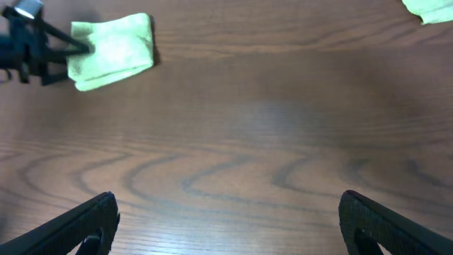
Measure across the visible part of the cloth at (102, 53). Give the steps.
Real size ≈ 15.7 cm
Edge pixels: (68, 58), (152, 47)
Size in pixels = sqrt((152 - 68)^2 + (58 - 47)^2) = 85 px
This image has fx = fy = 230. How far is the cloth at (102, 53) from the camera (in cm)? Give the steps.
Distance = focal length * real size / size in pixels = 230 * 15.7 / 85 = 42.5 cm
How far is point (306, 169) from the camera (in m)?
0.319
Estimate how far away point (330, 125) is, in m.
0.333
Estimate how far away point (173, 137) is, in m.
0.373
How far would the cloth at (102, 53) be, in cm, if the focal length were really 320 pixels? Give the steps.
Distance = focal length * real size / size in pixels = 320 * 15.7 / 85 = 59.1 cm
